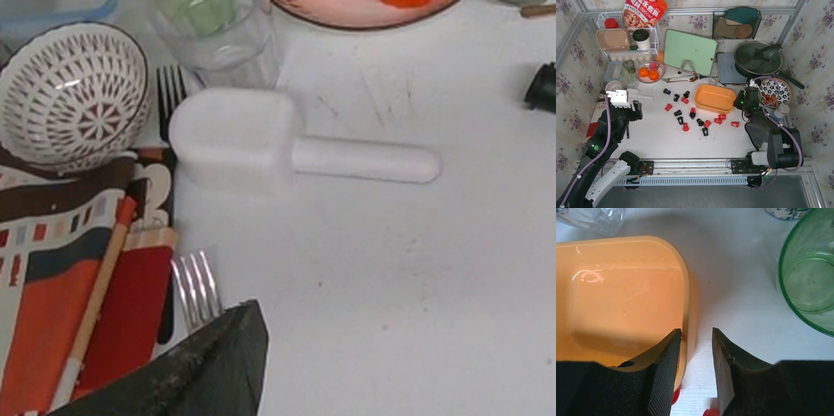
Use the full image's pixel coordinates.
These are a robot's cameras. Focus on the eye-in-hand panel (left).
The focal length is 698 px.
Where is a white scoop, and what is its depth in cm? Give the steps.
Position in the image: (292, 144)
Opposite edges: (169, 135), (415, 146)
Size in pixels = √((415 − 169)² + (146 − 135)²) = 246 px
True size ≈ 16.8 cm
Depth = focal length × true size / size in pixels = 698 × 16.8 / 246 = 47.7 cm
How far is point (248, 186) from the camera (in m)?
0.48
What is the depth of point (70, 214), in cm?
47.0
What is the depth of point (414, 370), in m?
0.42
